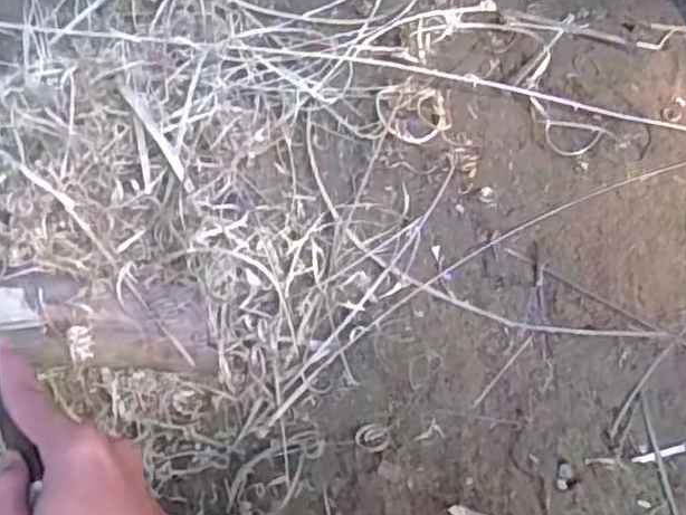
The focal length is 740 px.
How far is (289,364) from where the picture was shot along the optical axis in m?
0.59

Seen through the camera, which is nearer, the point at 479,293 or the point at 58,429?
the point at 58,429

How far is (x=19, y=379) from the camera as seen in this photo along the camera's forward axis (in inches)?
15.12

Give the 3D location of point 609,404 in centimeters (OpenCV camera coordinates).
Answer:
(21.3, 11.7, 59.5)

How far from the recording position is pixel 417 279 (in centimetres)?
61.0

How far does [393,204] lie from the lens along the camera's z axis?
613 millimetres

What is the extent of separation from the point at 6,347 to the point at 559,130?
464 millimetres

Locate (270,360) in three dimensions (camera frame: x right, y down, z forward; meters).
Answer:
(-0.054, 0.077, 0.582)

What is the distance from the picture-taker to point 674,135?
2.070ft

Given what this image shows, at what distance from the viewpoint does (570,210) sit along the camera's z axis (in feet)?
2.04

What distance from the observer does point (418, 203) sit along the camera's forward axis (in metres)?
0.62

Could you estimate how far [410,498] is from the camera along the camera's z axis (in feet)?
1.89

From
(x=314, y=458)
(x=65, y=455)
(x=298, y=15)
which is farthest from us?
(x=298, y=15)

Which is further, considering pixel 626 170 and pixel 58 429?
pixel 626 170

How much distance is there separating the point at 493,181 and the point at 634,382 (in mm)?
198

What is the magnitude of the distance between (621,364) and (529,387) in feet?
0.26

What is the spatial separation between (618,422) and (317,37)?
40.9 cm

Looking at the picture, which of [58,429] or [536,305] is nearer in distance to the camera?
[58,429]

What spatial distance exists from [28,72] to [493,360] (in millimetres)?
437

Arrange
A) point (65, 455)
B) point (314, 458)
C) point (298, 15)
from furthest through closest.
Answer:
point (298, 15)
point (314, 458)
point (65, 455)

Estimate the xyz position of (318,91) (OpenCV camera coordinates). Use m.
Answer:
(-0.020, -0.144, 0.633)

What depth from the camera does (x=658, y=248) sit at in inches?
24.38

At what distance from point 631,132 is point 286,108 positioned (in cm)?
30.2
